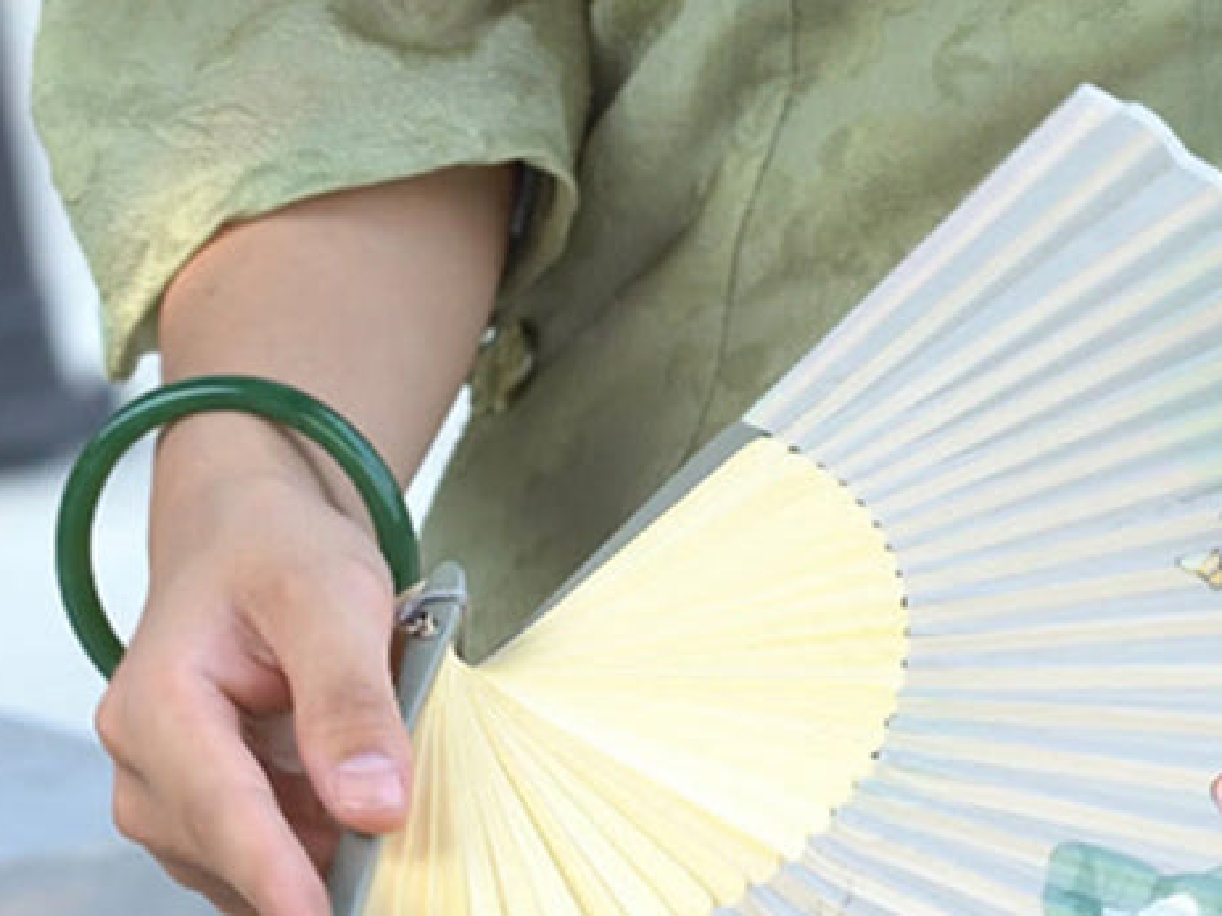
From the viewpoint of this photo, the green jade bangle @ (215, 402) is 1.3 m away.
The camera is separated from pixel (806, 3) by 1.4 m.
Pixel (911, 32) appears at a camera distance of 1.4 m.
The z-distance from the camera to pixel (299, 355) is 1.4 m.
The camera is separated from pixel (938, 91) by 1.4 m.
